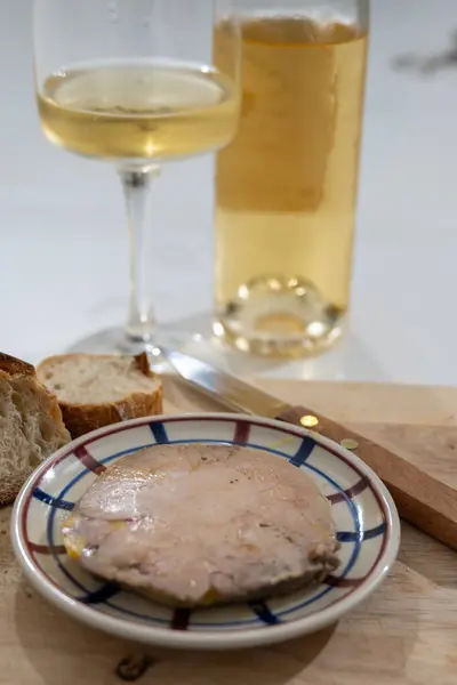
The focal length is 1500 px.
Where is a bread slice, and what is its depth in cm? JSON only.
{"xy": [101, 388], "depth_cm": 76.0}
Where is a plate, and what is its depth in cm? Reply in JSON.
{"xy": [227, 622], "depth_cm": 59.9}
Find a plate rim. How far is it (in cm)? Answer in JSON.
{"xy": [206, 635], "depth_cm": 58.2}
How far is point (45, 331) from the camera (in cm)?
94.0
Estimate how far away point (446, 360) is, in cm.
91.4
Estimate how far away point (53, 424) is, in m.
0.707
